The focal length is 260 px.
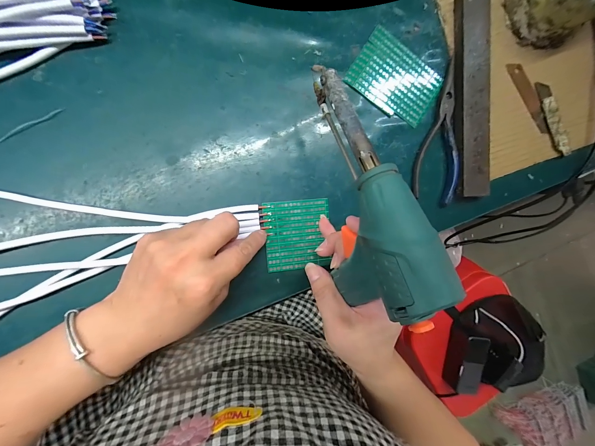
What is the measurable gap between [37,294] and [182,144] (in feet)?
0.609

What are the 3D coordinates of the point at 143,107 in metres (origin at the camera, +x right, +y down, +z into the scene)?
(-0.145, -0.109, 0.242)

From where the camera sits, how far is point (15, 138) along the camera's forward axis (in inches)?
8.91

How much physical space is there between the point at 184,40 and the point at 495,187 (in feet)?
1.204

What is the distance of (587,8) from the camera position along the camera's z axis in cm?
24.2

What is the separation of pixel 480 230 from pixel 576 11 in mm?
1035

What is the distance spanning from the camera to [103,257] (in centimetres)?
23.8

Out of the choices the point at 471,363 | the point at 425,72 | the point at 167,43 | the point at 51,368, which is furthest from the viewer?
the point at 471,363

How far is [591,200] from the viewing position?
1.231 meters

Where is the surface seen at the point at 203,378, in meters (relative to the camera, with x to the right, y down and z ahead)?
(-0.091, 0.151, 0.248)

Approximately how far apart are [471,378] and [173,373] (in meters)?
0.608

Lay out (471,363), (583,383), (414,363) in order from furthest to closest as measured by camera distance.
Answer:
(583,383)
(414,363)
(471,363)

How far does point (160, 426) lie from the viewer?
0.646 feet

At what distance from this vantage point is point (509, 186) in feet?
0.980

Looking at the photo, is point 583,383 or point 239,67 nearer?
point 239,67

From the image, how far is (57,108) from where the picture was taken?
0.753 ft

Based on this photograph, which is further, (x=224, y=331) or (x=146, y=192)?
(x=224, y=331)

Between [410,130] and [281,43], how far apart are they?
0.162 m

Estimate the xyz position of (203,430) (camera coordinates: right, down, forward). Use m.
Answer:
(-0.066, 0.145, 0.179)

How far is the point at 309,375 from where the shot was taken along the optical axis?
0.293 metres

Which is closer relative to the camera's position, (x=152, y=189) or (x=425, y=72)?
(x=152, y=189)

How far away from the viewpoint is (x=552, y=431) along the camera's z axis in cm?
118.1

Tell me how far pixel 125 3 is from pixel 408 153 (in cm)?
31.3
